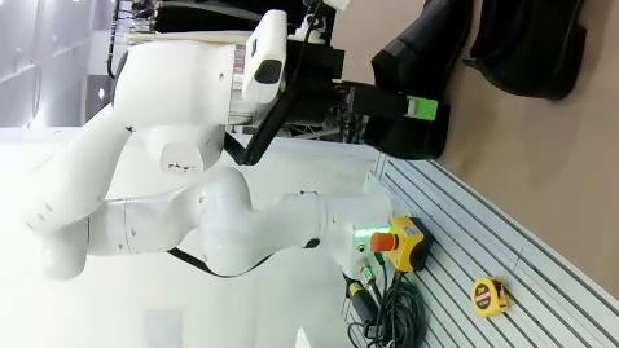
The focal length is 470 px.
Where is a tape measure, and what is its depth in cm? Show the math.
Position in the image: (491, 302)
Endpoints: (484, 277), (493, 315)
Size in the image = sqrt((493 - 484)**2 + (315 - 277)**2) = 39 px
Real size ~ 5.8 cm
Distance from the camera = focal length * real size / size in the image = 470 * 5.8 / 39 = 69.9 cm
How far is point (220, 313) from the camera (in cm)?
214.0
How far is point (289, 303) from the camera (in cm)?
228.8
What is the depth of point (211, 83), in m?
0.431
